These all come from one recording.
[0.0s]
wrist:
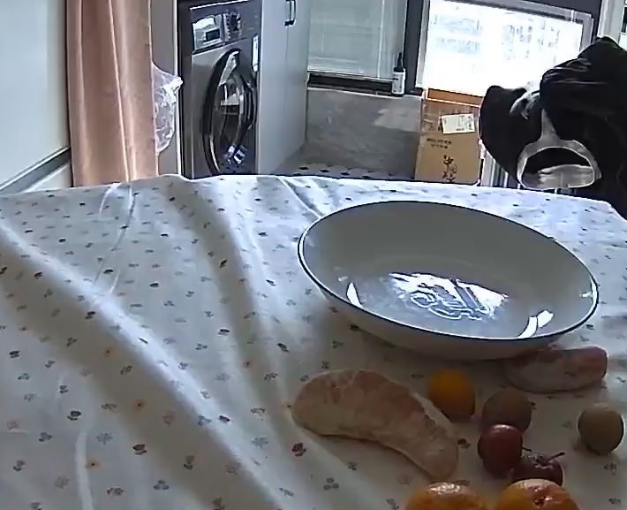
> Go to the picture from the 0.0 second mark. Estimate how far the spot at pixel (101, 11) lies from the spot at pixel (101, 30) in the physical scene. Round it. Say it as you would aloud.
Four centimetres
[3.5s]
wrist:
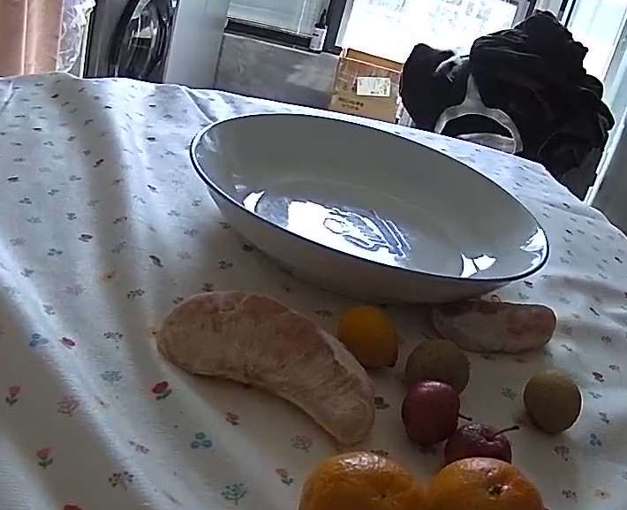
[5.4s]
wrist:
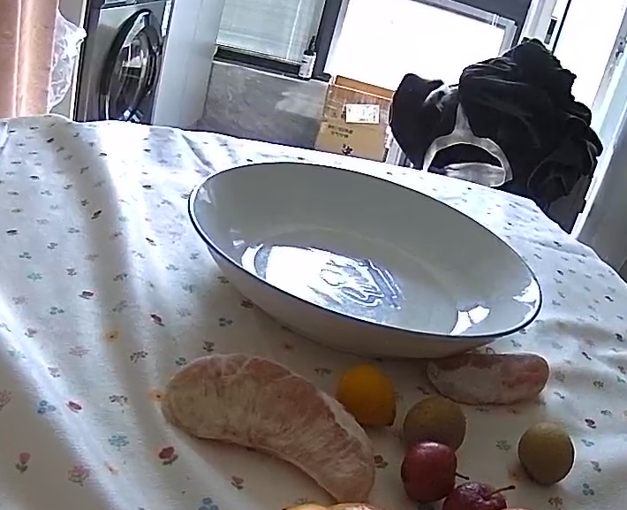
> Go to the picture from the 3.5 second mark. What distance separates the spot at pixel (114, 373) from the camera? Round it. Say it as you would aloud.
Twenty-four centimetres
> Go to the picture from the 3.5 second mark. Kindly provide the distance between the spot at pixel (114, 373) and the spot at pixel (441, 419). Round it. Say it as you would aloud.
Twelve centimetres
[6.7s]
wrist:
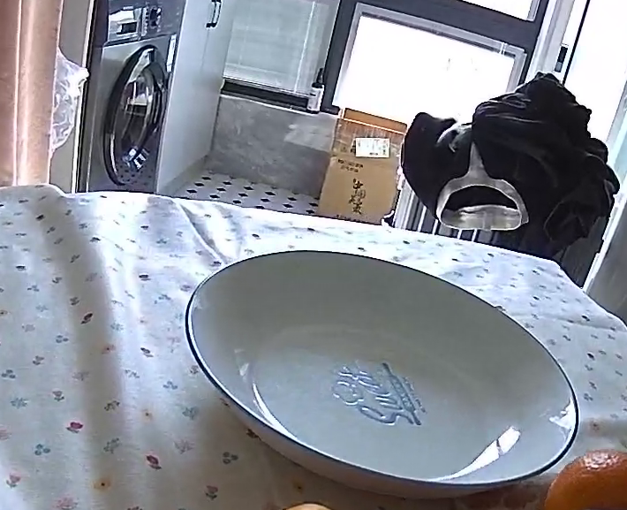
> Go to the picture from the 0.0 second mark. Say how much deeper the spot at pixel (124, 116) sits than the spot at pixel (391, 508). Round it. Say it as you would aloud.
One hundred ten centimetres
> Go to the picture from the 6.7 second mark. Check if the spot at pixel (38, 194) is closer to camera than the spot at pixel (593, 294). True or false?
True
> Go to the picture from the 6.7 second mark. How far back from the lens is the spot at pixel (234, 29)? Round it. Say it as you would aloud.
Two hundred eighty-three centimetres
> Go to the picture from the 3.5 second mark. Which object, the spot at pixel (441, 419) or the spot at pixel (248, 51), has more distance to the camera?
The spot at pixel (248, 51)
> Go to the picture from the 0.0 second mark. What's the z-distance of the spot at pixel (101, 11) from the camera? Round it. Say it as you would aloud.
One hundred twenty-four centimetres
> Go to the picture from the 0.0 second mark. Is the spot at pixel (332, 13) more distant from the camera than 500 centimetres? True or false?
False
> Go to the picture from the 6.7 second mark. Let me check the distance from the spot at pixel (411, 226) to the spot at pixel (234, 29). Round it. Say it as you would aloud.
One hundred eighty-three centimetres
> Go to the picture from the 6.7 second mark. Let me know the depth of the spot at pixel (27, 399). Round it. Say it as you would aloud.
Twenty-nine centimetres
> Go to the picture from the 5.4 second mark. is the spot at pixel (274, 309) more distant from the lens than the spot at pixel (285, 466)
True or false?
True
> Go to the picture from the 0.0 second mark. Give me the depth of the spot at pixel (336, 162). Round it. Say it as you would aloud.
Three hundred eight centimetres
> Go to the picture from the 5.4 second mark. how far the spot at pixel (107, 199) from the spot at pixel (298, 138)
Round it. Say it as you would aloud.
Two hundred sixty-three centimetres
